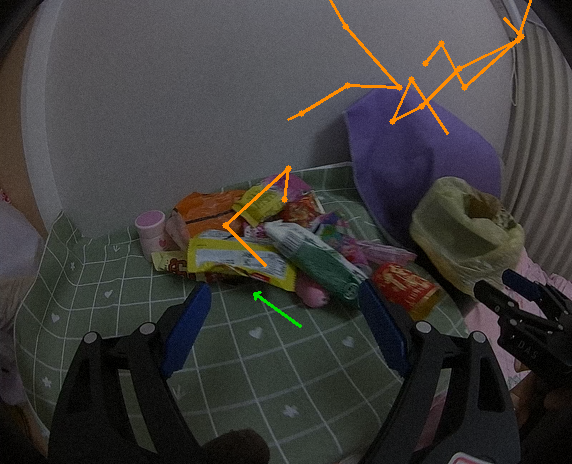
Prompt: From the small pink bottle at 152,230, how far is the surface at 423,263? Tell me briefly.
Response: Around 46.0 centimeters, point to point.

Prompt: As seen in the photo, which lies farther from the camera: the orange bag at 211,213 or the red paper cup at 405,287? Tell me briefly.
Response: My answer is the orange bag.

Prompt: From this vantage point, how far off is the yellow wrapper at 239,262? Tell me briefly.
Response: Maybe 23.5 centimeters.

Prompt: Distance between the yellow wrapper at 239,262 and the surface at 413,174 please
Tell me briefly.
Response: approx 39.1 centimeters

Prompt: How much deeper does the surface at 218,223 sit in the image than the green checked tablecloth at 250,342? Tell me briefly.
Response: That's about 7.1 centimeters.

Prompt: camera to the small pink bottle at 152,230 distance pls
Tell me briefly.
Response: It's about 27.6 centimeters away.

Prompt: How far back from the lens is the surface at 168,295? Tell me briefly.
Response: Roughly 25.6 centimeters from the viewpoint.

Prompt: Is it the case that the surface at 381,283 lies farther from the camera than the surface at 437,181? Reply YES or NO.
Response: NO

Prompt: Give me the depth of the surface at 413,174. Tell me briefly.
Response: It's 39.5 centimeters away.

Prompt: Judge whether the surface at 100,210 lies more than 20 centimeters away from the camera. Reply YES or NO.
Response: YES

